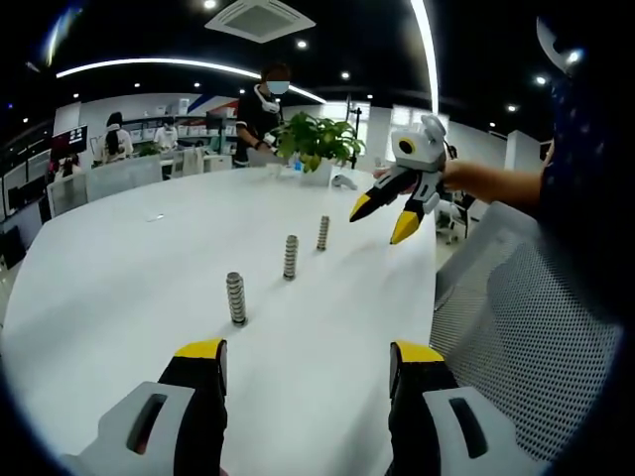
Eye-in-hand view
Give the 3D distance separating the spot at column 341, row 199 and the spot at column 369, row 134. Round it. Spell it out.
four hundred seventy-one centimetres
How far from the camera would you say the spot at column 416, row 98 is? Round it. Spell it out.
three hundred fifty centimetres
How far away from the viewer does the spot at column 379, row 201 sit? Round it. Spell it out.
thirty centimetres
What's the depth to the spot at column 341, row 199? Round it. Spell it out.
seventy-one centimetres
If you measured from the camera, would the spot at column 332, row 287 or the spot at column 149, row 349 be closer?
the spot at column 149, row 349
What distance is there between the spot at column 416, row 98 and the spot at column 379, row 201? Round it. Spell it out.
five hundred ten centimetres
